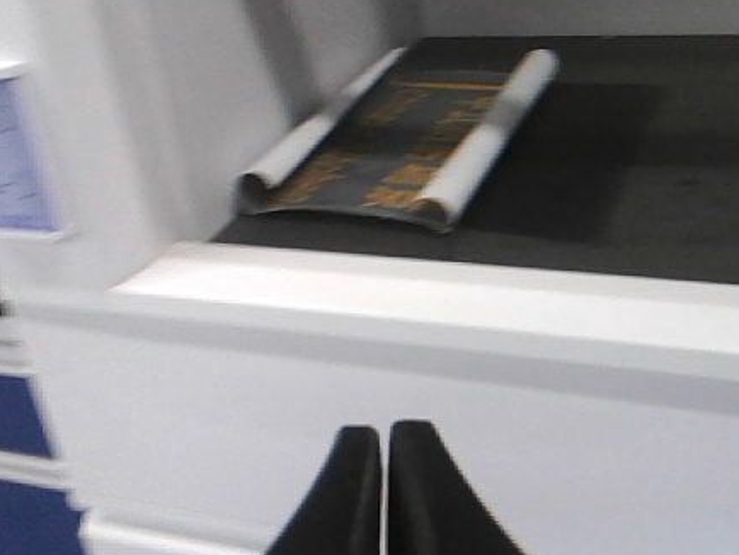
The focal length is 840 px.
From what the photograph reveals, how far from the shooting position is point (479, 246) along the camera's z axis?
60.7 centimetres

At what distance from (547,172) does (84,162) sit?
0.383 metres

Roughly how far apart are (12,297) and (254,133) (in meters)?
0.237

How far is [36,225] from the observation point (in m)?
0.538

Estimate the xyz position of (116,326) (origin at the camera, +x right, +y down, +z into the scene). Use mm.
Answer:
(-176, 34, 583)

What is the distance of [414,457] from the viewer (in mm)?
102

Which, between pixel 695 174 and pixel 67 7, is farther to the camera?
pixel 695 174

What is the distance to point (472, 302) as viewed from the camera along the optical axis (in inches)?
20.17

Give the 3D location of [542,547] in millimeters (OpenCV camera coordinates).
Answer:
(117, 184, 567)

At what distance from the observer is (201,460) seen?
2.084ft

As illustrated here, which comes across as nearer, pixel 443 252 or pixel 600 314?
pixel 600 314

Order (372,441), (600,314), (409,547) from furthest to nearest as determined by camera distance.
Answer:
(600,314) > (372,441) > (409,547)

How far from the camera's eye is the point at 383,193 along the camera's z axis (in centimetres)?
69.8

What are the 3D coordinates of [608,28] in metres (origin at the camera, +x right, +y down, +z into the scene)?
(0.318, -0.331, 1.101)

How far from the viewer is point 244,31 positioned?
2.244 ft

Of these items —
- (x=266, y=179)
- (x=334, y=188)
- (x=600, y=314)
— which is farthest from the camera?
(x=334, y=188)

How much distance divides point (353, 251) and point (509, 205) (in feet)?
0.458

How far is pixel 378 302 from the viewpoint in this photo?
0.521m

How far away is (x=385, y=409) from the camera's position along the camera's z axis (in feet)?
1.827

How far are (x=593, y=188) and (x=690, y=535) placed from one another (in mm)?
287

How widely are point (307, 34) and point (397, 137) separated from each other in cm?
13.0

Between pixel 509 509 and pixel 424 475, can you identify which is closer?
pixel 424 475

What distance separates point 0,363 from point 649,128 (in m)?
0.658
